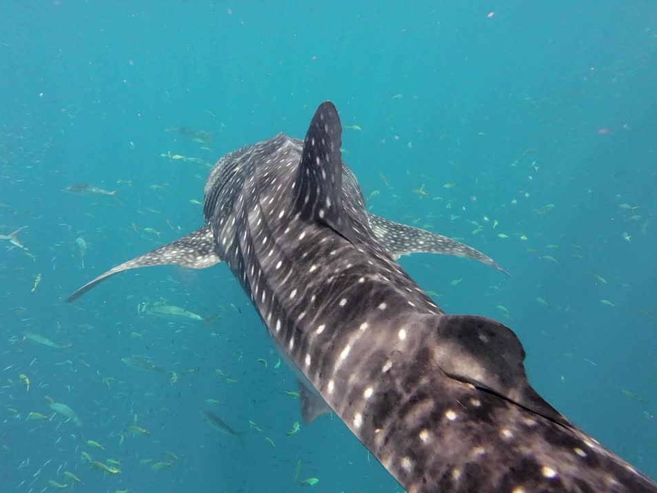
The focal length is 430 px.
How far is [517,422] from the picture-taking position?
172 cm

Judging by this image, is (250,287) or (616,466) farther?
(250,287)

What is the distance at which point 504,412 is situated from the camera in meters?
1.77

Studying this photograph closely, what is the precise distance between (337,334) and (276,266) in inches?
43.0

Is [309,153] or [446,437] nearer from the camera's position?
[446,437]

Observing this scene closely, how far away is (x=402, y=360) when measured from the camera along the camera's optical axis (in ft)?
6.98

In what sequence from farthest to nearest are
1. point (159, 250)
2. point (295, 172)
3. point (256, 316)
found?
1. point (256, 316)
2. point (159, 250)
3. point (295, 172)

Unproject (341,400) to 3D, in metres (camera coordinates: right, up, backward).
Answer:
(0.07, -0.82, -2.27)

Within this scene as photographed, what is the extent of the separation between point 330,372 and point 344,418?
0.85ft

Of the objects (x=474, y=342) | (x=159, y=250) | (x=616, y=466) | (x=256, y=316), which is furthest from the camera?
(x=256, y=316)

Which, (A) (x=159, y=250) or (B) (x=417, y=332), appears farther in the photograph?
(A) (x=159, y=250)

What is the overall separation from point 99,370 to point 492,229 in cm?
1962

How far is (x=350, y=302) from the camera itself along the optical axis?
2613 mm

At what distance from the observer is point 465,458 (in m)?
1.66

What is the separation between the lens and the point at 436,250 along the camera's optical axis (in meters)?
6.64

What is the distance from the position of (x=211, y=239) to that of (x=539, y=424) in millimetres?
5623

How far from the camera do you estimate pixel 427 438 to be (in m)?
1.81

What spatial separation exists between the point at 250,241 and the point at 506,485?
315 cm

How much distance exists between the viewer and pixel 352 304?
2.59 metres

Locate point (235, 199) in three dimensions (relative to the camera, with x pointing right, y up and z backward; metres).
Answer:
(-1.26, 0.63, -5.71)

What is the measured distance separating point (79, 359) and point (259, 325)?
7189 millimetres

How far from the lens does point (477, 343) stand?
6.46ft

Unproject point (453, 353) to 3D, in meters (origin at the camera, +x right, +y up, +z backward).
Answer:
(0.57, -0.49, -2.00)
